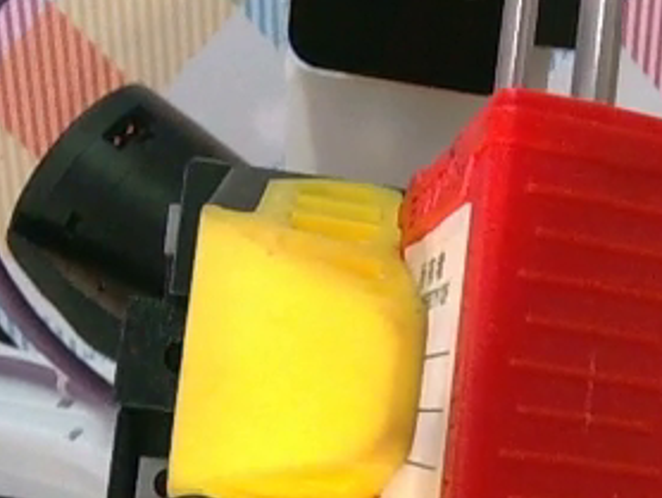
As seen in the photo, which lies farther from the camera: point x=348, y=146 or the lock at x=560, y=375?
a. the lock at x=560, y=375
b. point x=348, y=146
b
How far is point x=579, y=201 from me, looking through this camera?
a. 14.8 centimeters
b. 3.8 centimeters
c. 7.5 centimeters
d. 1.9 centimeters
c
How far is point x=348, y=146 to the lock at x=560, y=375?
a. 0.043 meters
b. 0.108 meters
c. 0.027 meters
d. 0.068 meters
b
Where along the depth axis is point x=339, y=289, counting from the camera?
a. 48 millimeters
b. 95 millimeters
b
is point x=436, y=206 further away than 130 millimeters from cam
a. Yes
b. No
b
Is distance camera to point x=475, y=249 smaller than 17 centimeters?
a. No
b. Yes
b
